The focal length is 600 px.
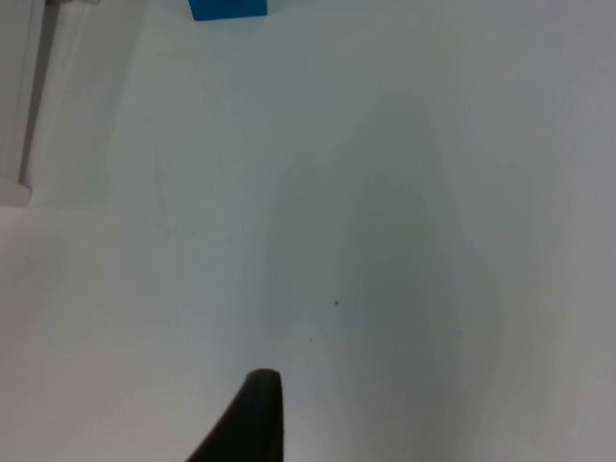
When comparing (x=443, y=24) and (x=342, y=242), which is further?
(x=443, y=24)

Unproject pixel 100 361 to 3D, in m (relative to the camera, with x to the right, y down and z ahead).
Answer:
(-0.118, 0.075, 0.344)

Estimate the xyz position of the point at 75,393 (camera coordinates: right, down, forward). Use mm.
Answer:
(-130, 91, 338)

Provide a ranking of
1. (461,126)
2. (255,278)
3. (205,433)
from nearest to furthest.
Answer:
(205,433), (255,278), (461,126)

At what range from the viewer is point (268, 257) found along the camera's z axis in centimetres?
36.3

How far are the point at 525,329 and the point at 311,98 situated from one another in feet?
0.644

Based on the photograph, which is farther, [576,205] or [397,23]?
[397,23]

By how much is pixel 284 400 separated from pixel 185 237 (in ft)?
0.377

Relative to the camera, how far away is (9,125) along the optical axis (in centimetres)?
39.0

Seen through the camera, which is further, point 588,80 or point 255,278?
point 588,80

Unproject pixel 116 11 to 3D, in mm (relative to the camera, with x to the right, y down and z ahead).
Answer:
(-130, -150, 419)

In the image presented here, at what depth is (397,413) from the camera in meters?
0.334

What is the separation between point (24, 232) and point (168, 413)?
14.2 centimetres

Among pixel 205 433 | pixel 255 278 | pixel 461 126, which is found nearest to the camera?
pixel 205 433

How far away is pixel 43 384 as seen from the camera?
0.340 metres

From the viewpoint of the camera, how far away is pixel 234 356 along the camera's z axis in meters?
0.344

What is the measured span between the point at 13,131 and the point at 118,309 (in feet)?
0.454

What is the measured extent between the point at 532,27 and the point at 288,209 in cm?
21.0

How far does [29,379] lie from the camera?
341mm

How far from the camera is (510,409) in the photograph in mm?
335

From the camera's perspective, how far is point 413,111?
395 mm

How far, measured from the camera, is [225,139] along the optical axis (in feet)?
1.275

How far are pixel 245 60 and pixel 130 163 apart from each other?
0.103 metres
